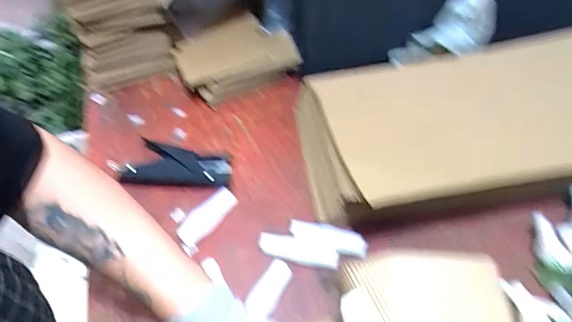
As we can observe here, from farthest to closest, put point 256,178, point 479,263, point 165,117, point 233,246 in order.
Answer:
point 165,117 → point 256,178 → point 233,246 → point 479,263

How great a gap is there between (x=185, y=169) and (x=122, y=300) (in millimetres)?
276

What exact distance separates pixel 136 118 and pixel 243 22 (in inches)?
9.94

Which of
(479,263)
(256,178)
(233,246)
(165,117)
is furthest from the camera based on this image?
(165,117)

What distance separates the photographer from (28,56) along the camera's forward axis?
6.315ft

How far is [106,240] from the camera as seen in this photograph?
34.1 cm

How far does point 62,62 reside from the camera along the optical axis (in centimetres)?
196.7

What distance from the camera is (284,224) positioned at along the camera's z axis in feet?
1.82

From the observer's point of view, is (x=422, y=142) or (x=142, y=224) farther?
(x=422, y=142)

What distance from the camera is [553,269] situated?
1.592 ft

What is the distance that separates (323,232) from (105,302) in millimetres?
277

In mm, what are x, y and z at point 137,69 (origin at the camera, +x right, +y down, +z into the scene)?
(-256, -158, 733)

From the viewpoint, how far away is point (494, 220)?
57.4cm

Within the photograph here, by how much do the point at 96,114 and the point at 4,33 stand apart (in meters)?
1.70

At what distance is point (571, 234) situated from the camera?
1.702 feet

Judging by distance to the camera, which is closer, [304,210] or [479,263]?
[479,263]

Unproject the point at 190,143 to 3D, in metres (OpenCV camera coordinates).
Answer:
(-0.146, -0.027, 0.652)

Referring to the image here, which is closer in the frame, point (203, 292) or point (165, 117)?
point (203, 292)

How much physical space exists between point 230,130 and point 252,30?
0.20 meters

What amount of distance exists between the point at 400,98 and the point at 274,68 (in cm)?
20.6

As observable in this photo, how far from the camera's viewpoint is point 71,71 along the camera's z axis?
6.081ft

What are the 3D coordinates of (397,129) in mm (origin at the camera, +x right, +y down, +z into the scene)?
(151, -42, 572)

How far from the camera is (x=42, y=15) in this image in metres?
2.45
